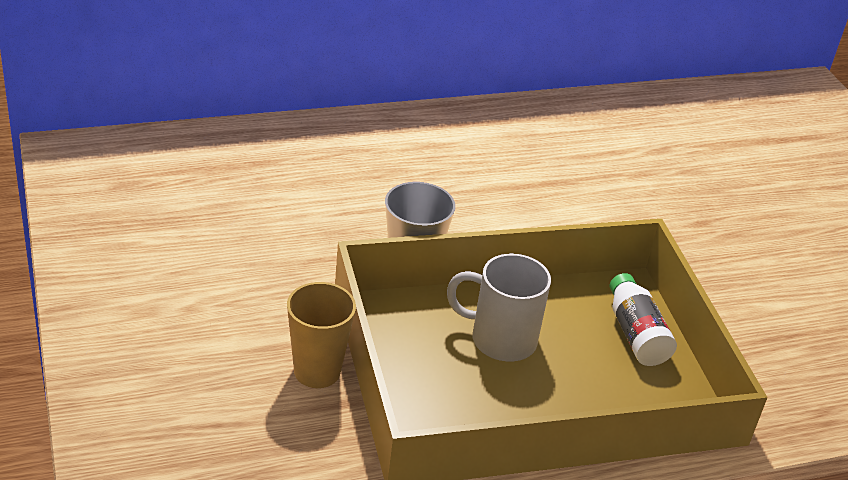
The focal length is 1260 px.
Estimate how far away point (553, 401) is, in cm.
138.0
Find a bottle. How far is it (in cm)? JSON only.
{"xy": [641, 321], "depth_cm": 142.9}
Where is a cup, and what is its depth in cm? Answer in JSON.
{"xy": [318, 343], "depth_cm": 131.0}
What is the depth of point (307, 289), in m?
1.34
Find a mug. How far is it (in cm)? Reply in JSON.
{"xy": [504, 314], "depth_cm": 137.9}
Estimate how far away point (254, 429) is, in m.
1.31
